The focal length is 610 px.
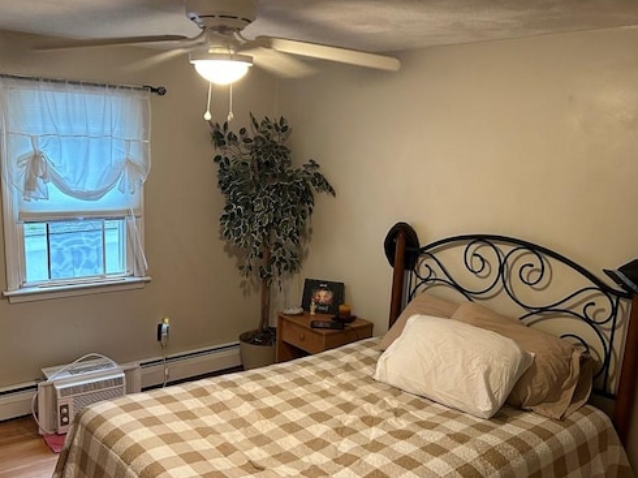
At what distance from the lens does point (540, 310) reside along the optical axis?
2950mm

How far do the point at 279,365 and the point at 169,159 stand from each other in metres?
1.72

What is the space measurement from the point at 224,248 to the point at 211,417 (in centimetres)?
211

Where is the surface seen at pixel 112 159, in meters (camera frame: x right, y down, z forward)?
(-1.26, -0.48, 3.71)

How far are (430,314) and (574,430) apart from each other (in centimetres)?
92

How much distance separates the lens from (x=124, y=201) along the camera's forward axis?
3.85 meters

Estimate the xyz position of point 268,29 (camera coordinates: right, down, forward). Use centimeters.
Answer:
(-23, -95, 281)

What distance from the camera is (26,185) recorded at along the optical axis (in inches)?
134

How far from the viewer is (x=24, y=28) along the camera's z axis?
315 centimetres

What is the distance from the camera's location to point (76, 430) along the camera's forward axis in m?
2.36

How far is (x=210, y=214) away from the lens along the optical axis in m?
4.25

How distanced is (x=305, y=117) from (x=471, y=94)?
1357 mm

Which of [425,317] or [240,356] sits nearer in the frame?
[425,317]

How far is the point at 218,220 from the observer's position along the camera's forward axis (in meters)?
4.30

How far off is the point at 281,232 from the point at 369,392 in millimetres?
1623

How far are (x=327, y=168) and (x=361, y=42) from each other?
3.57 feet

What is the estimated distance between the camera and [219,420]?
2369mm

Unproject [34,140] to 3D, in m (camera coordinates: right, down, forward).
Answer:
(-1.60, -0.55, 3.40)

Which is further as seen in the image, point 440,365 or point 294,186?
point 294,186

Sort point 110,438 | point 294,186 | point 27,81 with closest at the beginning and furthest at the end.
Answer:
point 110,438 < point 27,81 < point 294,186

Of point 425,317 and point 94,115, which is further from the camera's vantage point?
point 94,115

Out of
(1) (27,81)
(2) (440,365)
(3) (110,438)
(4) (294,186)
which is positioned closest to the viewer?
(3) (110,438)

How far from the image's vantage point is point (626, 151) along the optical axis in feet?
8.63
